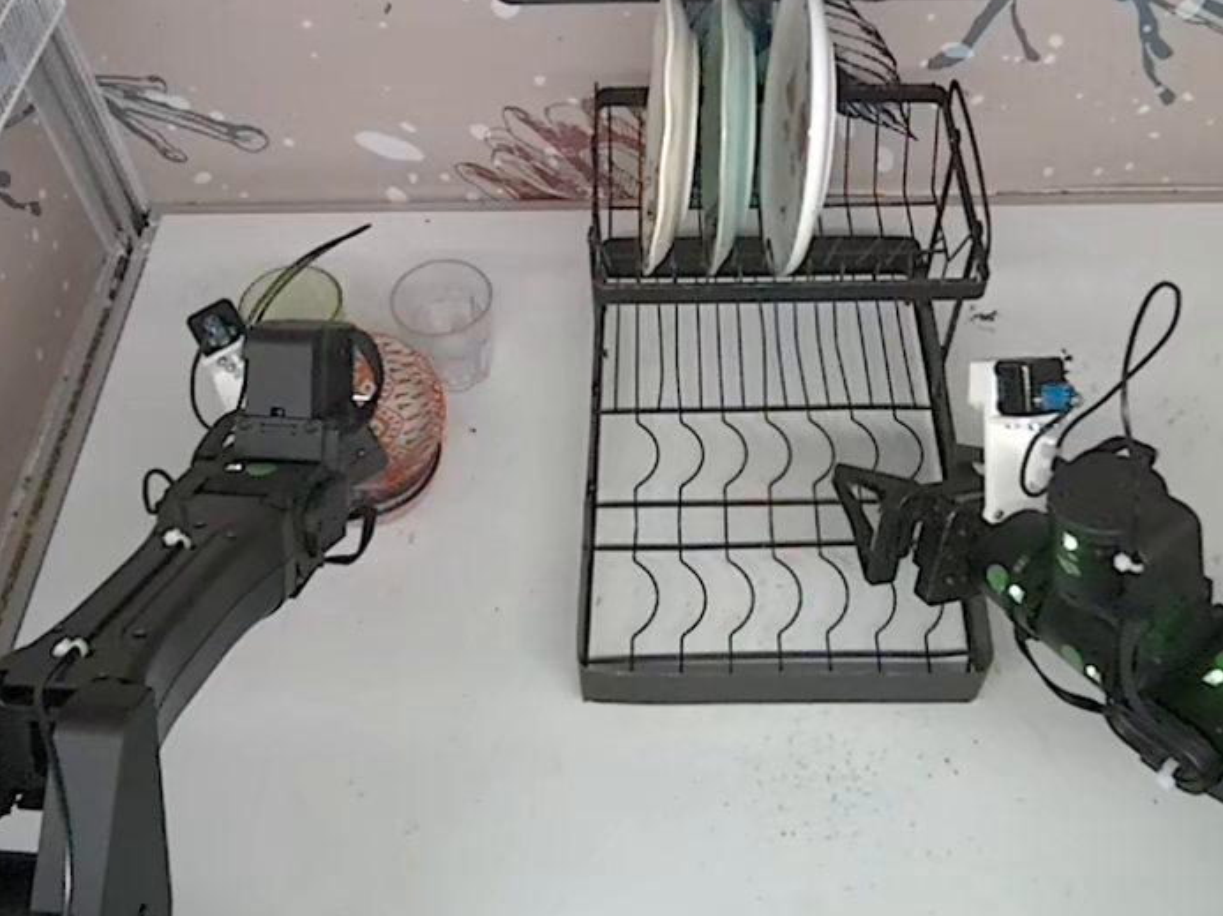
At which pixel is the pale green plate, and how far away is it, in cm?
(727, 83), 78.0 cm
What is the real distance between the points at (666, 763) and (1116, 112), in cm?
73.1
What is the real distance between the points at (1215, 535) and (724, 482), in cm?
38.8
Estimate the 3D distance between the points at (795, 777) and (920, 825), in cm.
8.8
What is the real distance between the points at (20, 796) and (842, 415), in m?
0.689
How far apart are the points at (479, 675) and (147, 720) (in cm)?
47.4
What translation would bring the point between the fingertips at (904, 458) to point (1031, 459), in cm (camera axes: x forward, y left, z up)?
-13.2, -4.4, 1.4
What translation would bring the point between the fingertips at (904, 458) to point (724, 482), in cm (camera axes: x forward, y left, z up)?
19.1, 10.7, -4.1
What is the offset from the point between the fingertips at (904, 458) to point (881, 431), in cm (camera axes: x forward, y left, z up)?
22.2, -2.2, -0.4
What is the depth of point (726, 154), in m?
0.781
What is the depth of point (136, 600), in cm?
54.5
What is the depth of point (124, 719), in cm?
45.8
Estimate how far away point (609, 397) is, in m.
1.060
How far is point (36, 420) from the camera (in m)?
1.139
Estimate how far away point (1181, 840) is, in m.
0.851
